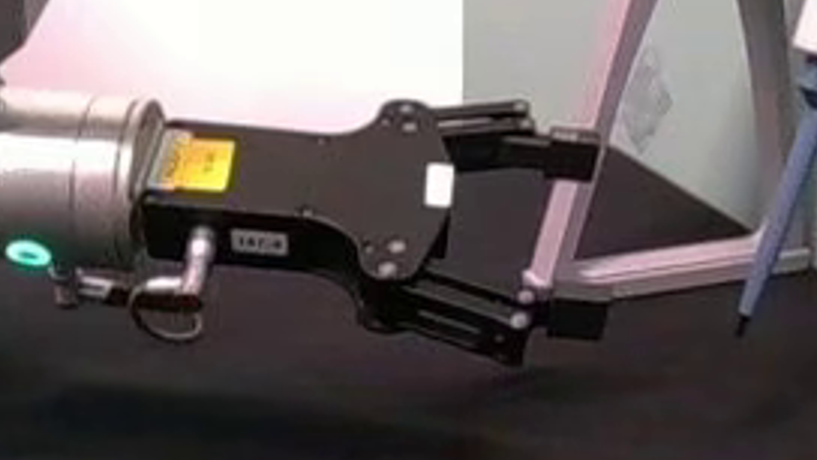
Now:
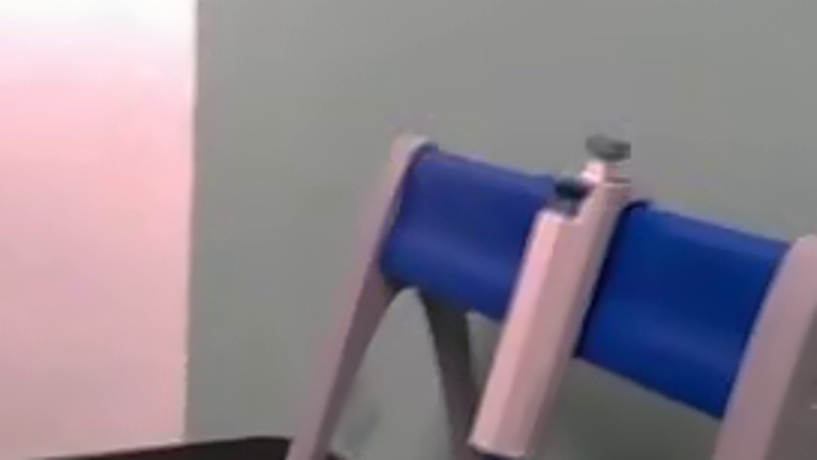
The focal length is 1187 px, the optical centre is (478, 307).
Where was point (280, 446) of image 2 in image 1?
hidden
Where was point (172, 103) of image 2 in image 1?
out of view
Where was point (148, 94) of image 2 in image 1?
out of view
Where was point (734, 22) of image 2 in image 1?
out of view
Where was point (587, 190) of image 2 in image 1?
out of view
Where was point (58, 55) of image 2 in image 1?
out of view
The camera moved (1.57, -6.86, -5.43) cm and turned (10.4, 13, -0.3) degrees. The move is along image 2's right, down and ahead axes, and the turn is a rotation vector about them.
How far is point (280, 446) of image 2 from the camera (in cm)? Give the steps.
In image 1: hidden, so can't triangulate
Depth by eye ≈ 91.0 cm
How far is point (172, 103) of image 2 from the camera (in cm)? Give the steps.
In image 1: out of view, so can't triangulate
Depth by eye ≈ 108.6 cm
